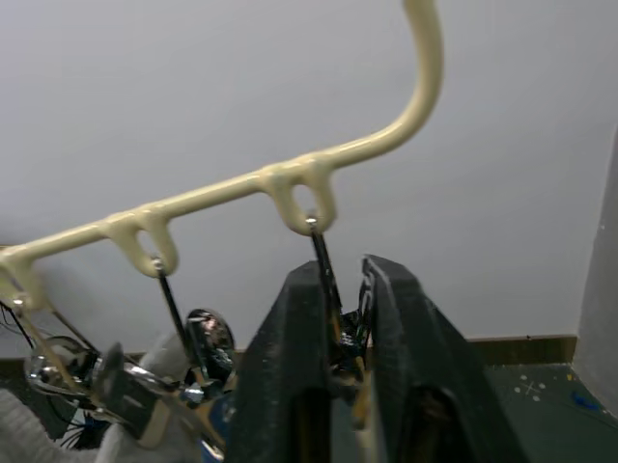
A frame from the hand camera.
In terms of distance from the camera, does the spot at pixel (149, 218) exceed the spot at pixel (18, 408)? no
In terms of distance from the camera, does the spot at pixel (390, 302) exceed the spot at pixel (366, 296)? no
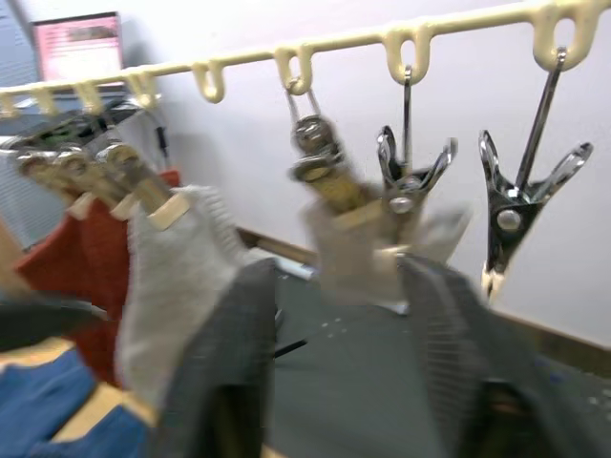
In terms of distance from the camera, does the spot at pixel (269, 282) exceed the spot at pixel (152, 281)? no
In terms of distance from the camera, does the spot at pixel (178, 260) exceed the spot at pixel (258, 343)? yes
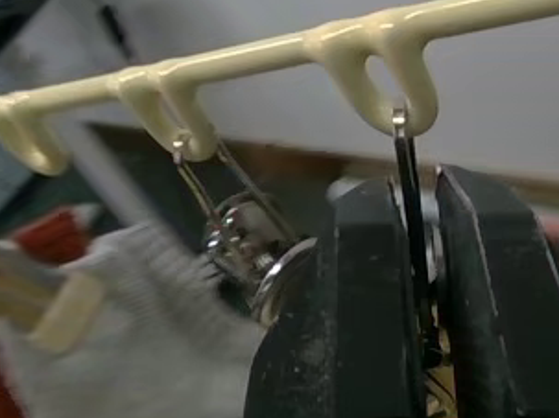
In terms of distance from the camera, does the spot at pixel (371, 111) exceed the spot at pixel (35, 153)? no
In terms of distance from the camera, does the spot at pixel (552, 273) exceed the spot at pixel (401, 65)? no
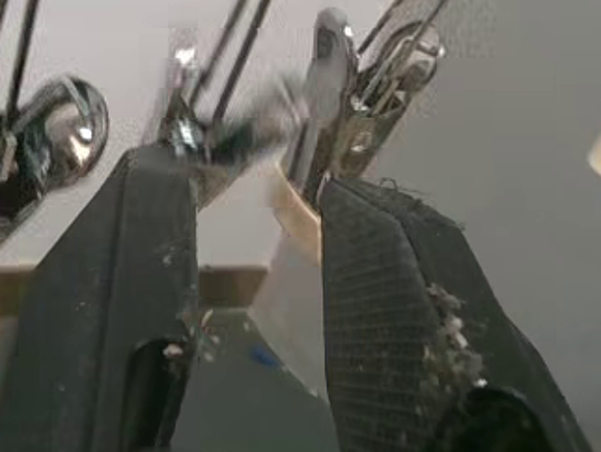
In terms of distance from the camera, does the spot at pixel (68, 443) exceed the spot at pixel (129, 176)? no
